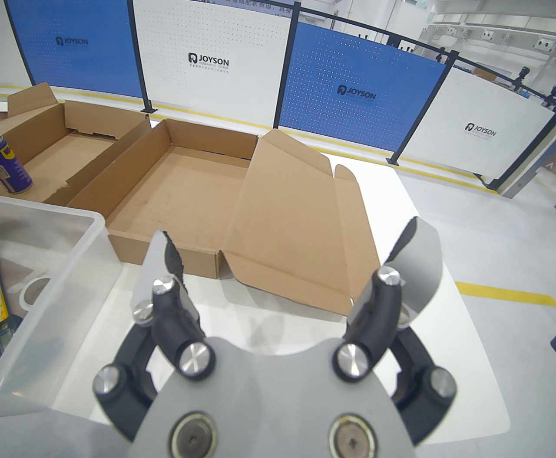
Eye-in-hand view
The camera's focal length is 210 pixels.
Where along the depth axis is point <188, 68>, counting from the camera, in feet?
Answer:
6.6
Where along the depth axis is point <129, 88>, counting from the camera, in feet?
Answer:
7.2
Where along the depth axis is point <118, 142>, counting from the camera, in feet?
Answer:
1.2
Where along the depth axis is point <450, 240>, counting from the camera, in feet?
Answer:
5.3
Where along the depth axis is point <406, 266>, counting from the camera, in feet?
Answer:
0.3
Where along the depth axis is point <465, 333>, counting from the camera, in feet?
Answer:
1.0
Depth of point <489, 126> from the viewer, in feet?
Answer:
6.6
